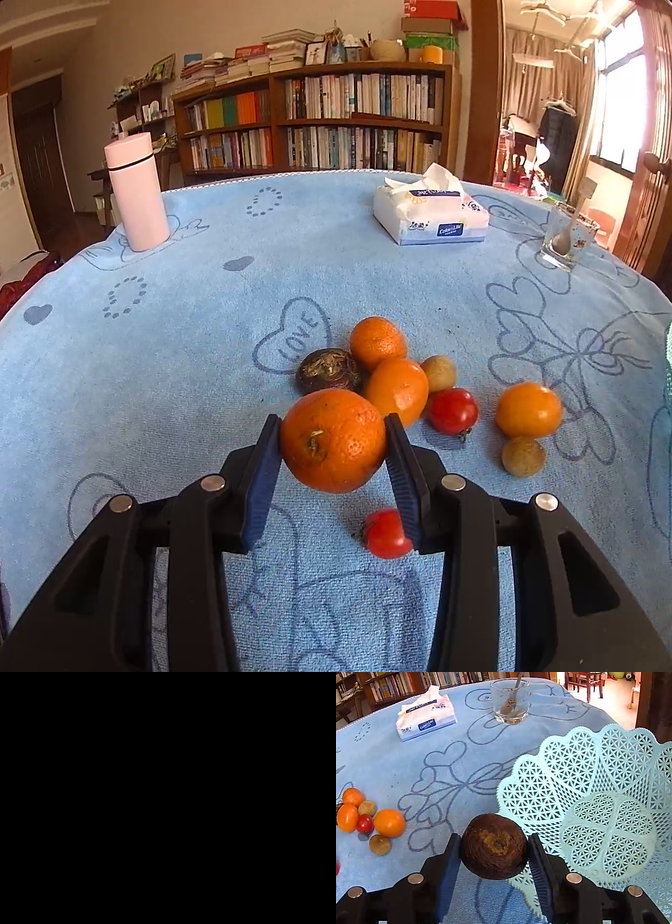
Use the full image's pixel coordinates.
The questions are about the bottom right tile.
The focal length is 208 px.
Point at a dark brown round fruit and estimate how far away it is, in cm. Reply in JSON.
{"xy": [494, 846], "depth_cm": 10.9}
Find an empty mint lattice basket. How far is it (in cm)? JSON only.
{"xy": [613, 809], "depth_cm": 19.0}
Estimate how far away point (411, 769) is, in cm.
32.7
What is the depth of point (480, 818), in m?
0.12
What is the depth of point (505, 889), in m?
0.17
